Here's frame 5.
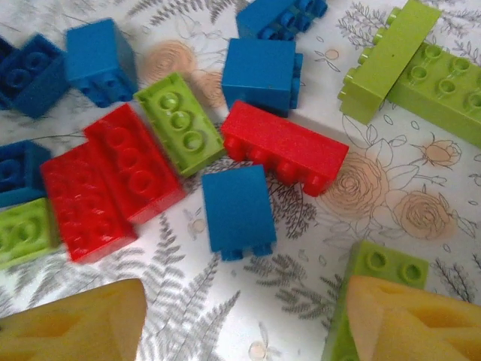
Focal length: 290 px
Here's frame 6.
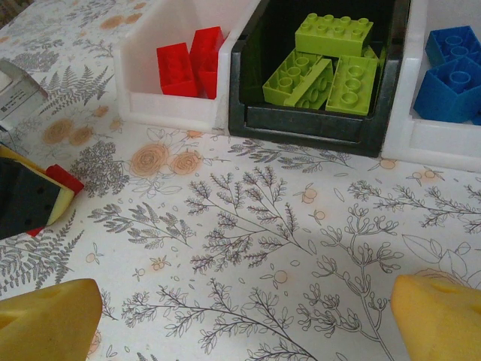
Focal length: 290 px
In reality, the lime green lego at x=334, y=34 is 3.7 cm wide.
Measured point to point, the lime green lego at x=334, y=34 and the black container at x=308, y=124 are 10.1 cm apart.
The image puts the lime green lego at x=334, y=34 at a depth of 26.0 cm.
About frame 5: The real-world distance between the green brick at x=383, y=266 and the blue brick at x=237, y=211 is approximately 7.2 cm.
